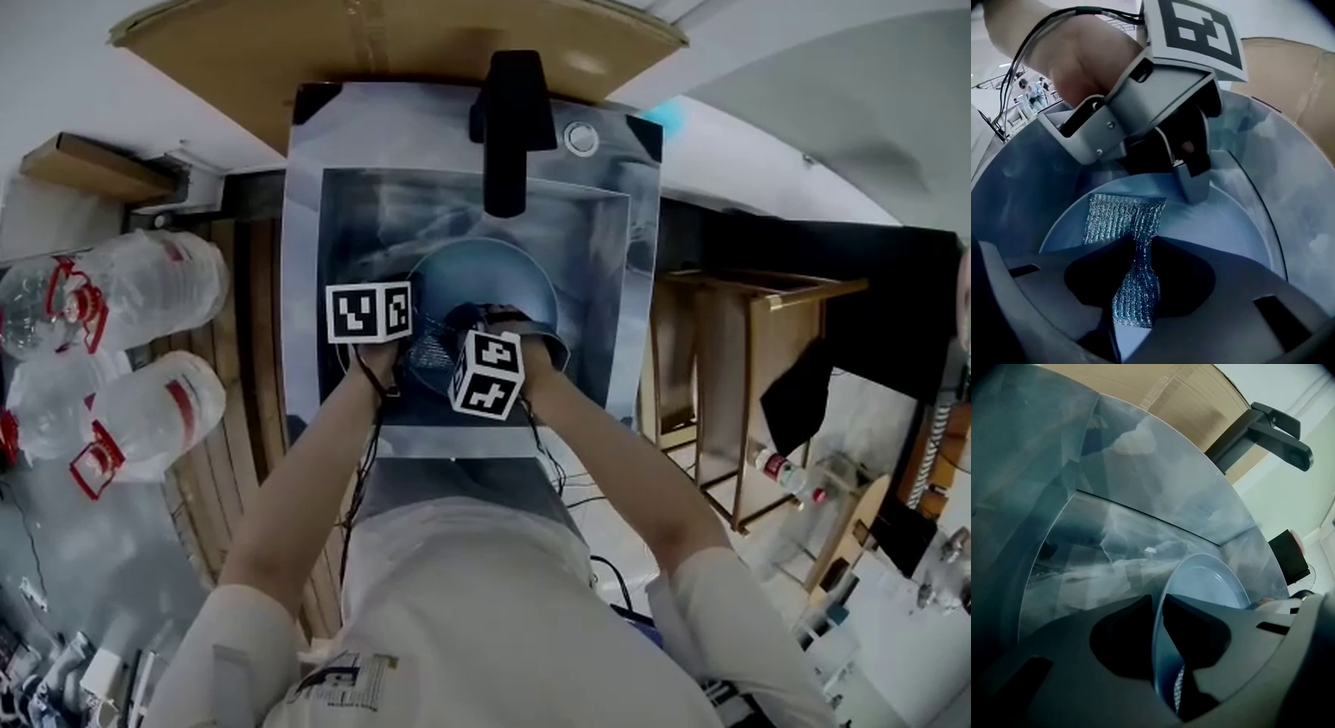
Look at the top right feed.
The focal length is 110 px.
depth reading for point (x=1229, y=102) - 5.7 inches
farthest of point (x=1122, y=136) and point (x=1239, y=194) - point (x=1239, y=194)
camera depth of point (x=1095, y=142) - 3.0 inches
estimated depth of point (x=1173, y=161) - 3.8 inches
point (x=1095, y=142) / point (x=1122, y=136) distance - 0.9 inches
closest to lens, point (x=1115, y=155) or point (x=1239, y=129) - point (x=1115, y=155)
